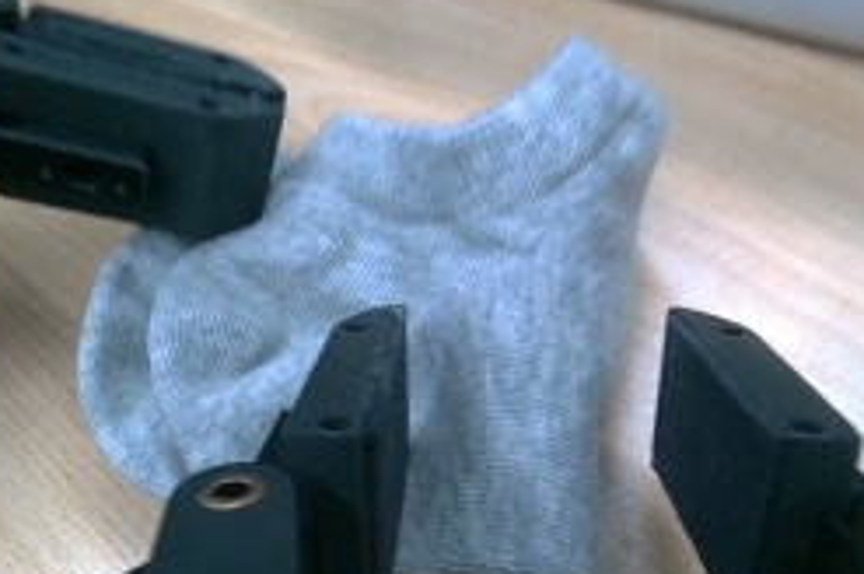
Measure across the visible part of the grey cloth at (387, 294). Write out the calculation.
Actual size ≈ 7.3 cm
Edge pixels: (115, 254), (620, 330)
Size in the image = √((620 - 115)² + (330 - 254)²) = 511 px
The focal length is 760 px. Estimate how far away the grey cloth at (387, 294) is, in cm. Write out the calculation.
Depth = focal length · actual size / size in the image = 760 · 7.3 / 511 = 10.9 cm
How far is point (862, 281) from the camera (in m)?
0.129
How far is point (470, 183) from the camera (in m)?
0.101
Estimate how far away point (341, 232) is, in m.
0.106
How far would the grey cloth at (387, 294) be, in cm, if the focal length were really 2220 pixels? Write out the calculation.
Depth = focal length · actual size / size in the image = 2220 · 7.3 / 511 = 31.7 cm
